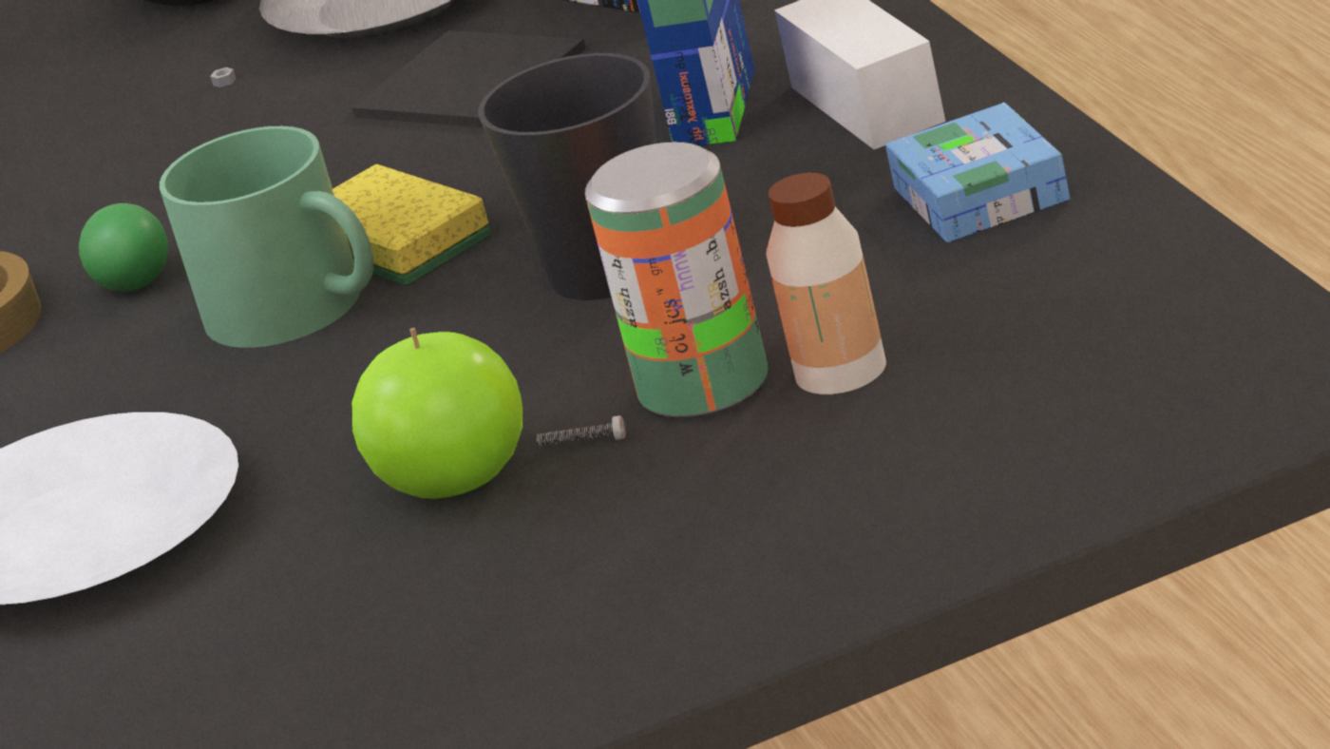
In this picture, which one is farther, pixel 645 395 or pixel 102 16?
pixel 102 16

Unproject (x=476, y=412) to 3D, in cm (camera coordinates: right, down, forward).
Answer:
(-8.9, 1.8, 173.9)

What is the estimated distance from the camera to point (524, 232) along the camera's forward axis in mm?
2014

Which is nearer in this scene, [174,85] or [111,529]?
[111,529]

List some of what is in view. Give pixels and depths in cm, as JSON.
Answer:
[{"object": "nut", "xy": [223, 77], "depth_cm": 228.2}, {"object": "sponge", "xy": [412, 221], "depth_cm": 199.9}]

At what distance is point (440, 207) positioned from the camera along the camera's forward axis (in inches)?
79.02

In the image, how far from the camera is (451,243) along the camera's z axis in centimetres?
200.1

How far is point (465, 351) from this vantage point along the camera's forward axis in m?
1.75

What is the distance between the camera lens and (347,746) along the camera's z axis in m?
1.61

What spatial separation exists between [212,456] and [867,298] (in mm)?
339

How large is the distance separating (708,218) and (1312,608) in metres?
1.16

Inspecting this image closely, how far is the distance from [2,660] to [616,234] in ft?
1.16

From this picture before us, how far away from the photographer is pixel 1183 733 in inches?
105.21

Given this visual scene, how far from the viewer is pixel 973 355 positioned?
70.34 inches

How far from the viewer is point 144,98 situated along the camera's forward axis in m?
2.30

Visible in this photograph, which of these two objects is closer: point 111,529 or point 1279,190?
point 111,529

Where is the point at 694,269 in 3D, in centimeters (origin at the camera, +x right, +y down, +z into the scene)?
(1.4, -5.0, 175.2)

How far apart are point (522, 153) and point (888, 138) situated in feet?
0.77
